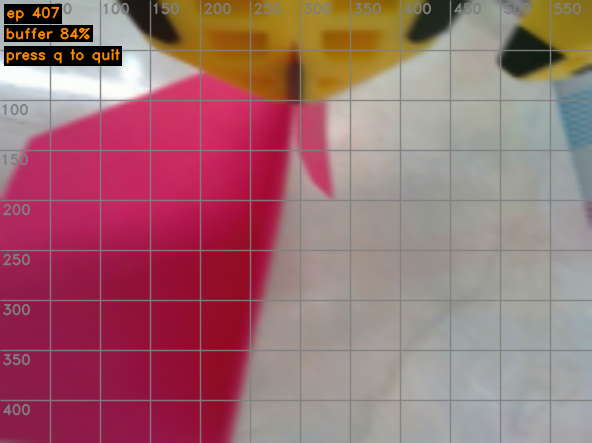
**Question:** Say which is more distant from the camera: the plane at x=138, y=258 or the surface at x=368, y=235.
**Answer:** That's the surface at x=368, y=235.

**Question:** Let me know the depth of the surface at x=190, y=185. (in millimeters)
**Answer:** 176 mm.

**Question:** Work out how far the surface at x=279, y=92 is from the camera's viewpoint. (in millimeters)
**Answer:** Roughly 82 mm.

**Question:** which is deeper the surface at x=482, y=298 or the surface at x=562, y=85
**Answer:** That would be the surface at x=562, y=85.

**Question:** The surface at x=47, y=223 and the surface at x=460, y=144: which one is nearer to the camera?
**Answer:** That's the surface at x=47, y=223.

